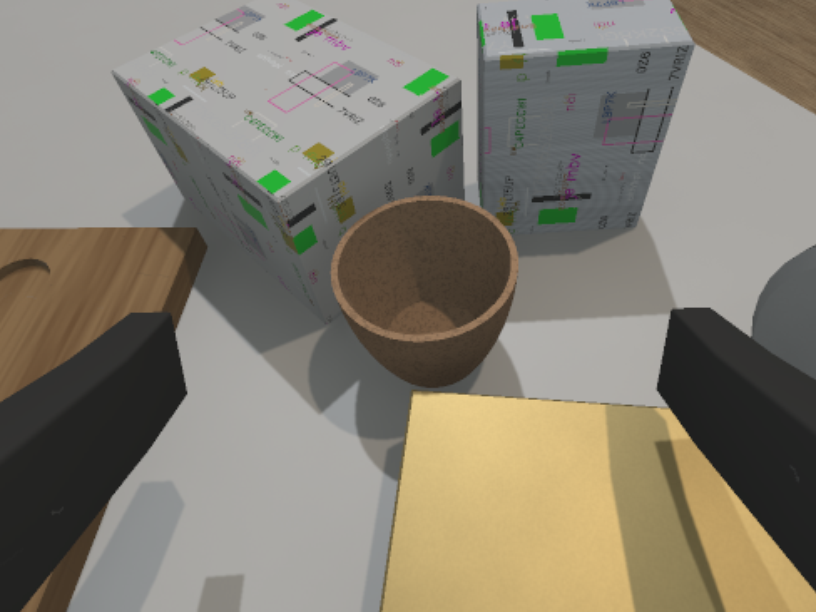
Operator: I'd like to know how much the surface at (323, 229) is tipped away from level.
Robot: 90°
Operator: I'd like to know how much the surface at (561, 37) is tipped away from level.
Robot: 0°
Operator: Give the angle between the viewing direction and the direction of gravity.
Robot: 36°
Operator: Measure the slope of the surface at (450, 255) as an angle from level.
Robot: 78°
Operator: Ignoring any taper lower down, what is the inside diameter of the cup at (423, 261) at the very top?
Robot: 4.9 cm
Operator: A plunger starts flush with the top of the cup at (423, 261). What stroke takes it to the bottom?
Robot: 4.1 cm
